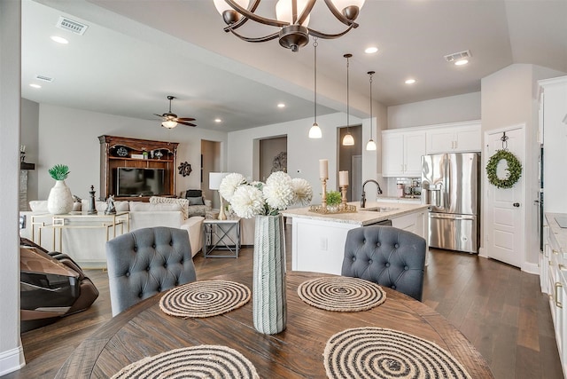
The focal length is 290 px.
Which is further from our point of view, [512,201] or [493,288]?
[512,201]

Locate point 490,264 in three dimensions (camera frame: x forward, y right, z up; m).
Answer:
(4.23, 3.00, -1.08)

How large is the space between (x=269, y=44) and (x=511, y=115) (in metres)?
3.53

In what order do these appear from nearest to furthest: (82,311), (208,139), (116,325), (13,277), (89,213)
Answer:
(116,325), (13,277), (82,311), (89,213), (208,139)

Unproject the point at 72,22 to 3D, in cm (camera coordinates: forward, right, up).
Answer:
(302, -218, 172)

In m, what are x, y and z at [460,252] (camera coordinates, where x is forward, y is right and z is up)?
(4.94, 2.99, -1.06)

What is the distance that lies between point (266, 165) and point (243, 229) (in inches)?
225

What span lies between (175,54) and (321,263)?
3237 mm

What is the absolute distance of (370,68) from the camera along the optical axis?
168 inches

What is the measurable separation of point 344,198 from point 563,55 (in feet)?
9.75

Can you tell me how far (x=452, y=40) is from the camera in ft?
11.3

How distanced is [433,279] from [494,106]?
2.83m

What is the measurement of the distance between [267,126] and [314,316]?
796 centimetres

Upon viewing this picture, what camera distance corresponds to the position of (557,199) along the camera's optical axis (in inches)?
116

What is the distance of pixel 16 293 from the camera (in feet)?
6.15

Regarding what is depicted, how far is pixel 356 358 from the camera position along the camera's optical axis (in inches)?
32.1

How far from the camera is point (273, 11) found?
2865 millimetres

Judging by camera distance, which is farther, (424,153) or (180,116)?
(180,116)

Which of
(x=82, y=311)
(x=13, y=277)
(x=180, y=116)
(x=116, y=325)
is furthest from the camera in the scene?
(x=180, y=116)

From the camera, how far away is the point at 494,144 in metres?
4.36

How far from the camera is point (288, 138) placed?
821 cm

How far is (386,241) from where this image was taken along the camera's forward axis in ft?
5.34

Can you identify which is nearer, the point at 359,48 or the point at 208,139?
the point at 359,48
